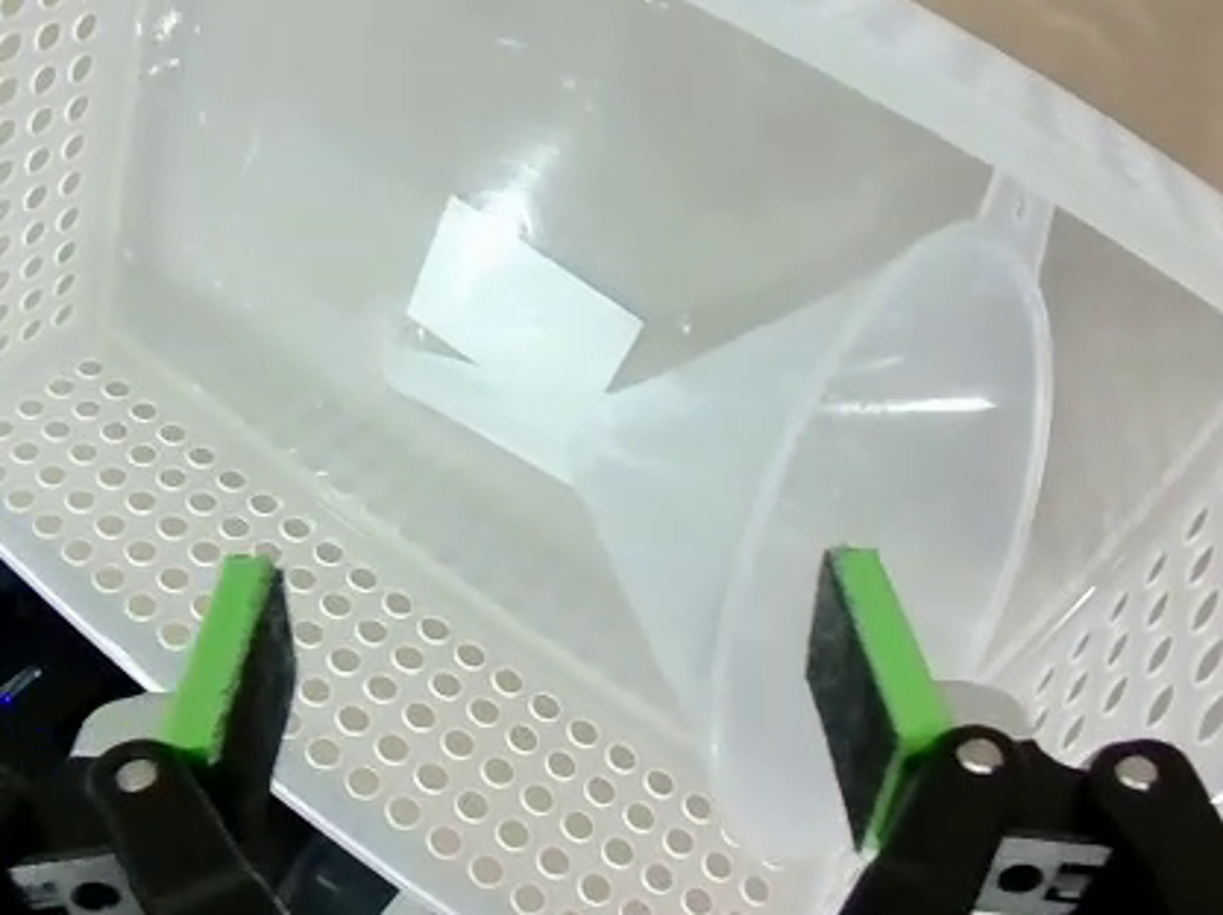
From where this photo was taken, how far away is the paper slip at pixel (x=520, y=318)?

Depth: 233 millimeters.

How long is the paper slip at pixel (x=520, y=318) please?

Best guess, 51 millimeters.

